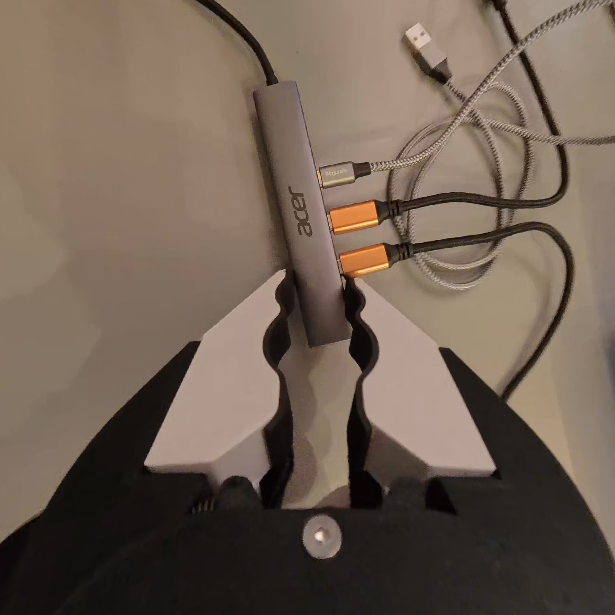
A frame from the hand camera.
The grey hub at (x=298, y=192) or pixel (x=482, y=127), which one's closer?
The grey hub at (x=298, y=192).
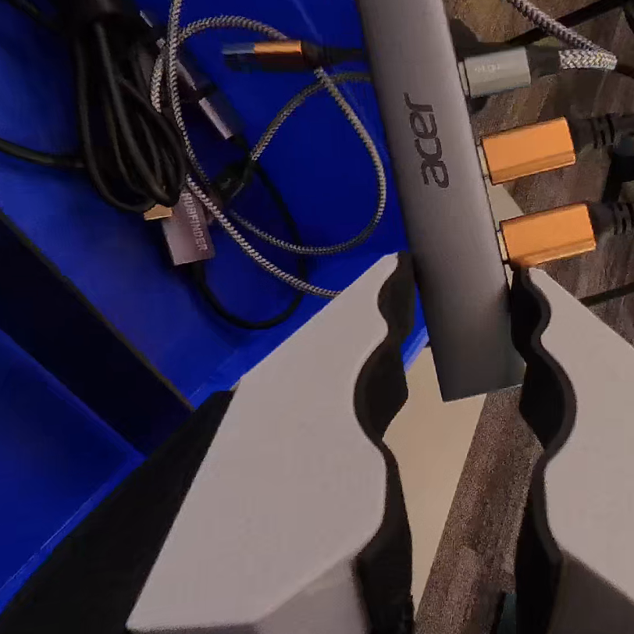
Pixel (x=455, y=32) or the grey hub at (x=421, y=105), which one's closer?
The grey hub at (x=421, y=105).
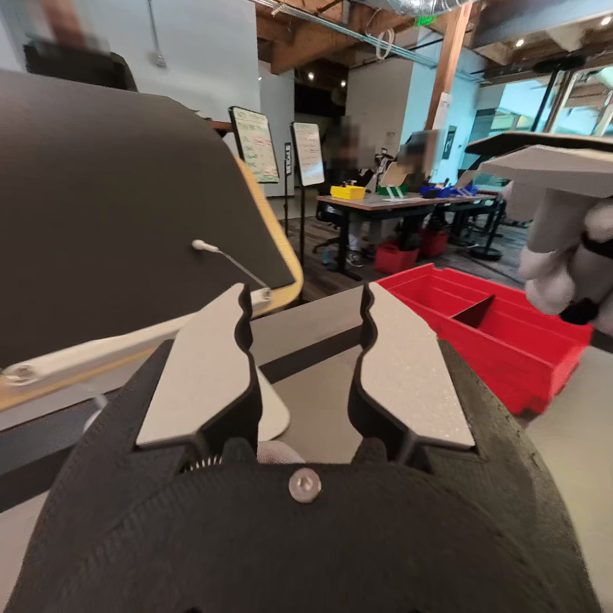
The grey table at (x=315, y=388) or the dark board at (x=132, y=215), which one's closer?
The dark board.
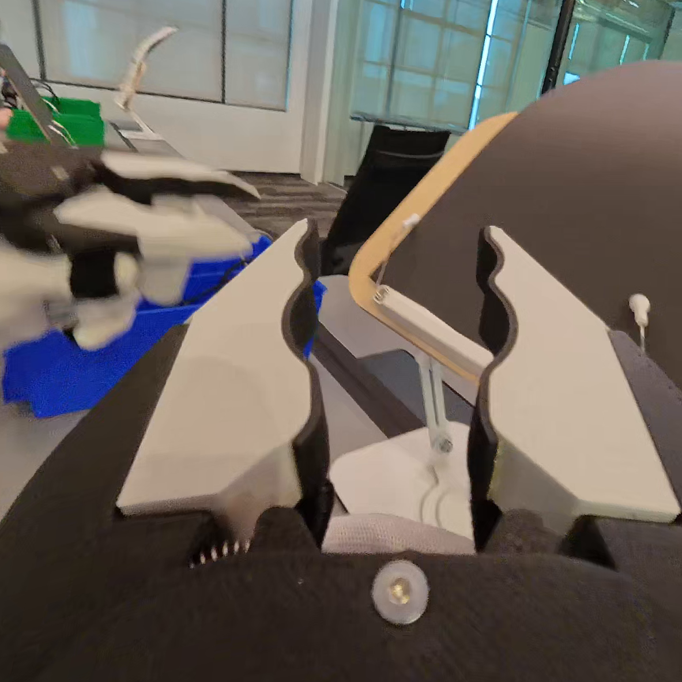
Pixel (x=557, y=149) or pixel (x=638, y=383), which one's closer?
Pixel (x=638, y=383).
